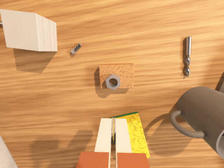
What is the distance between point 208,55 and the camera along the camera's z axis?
0.653 feet

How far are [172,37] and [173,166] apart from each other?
343mm

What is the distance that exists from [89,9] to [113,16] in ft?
0.152

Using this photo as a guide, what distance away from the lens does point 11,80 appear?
23.9 centimetres

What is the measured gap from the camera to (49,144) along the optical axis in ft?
0.960

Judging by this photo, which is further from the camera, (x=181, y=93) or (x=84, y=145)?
(x=84, y=145)

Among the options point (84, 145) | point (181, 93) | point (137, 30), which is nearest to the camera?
point (137, 30)

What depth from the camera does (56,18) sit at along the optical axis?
0.639ft

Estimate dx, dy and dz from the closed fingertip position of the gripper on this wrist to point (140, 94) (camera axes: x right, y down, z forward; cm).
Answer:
(6.3, -2.9, 9.5)

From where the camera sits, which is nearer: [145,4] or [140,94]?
[145,4]

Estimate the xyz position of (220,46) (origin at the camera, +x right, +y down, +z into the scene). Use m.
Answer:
(0.205, -0.070, 0.193)

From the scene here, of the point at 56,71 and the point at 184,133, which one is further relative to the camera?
the point at 56,71

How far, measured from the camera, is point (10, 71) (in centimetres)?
23.2

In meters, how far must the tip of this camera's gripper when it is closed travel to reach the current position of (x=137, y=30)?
0.169

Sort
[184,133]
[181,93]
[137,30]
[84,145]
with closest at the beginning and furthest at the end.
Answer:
[184,133], [137,30], [181,93], [84,145]

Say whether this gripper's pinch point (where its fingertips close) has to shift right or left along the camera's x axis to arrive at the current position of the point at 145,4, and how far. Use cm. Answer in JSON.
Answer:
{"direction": "right", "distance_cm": 5.7}

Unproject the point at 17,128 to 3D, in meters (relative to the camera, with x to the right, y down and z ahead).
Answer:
(-0.259, 0.121, 0.282)

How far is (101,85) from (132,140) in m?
0.144

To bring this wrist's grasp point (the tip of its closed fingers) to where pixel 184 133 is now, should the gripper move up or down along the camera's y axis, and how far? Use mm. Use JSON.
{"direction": "down", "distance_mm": 26}

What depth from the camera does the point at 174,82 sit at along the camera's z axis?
0.716ft

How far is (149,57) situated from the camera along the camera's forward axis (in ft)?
0.677

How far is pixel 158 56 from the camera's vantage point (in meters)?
0.205

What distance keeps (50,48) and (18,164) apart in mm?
397

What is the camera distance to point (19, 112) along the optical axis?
265mm

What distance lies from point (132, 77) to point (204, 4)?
0.566 ft

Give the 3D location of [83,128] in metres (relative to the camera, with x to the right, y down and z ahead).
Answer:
(-0.076, 0.117, 0.269)
